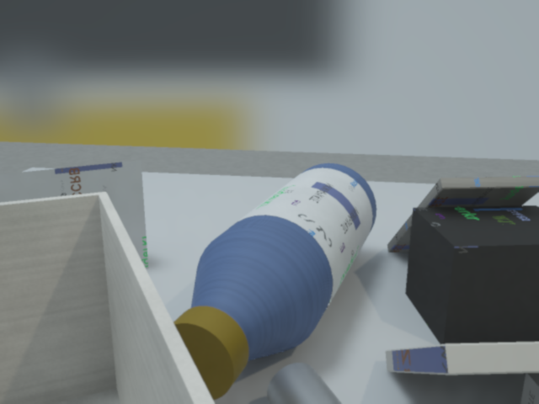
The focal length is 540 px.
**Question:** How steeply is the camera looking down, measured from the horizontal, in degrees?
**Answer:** 17

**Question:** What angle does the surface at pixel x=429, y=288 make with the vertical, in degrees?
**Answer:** 0

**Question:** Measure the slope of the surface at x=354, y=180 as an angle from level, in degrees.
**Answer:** 36

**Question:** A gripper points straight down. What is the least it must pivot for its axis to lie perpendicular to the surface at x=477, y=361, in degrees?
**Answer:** 56

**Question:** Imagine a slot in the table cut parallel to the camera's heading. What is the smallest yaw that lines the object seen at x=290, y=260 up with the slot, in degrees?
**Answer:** 21

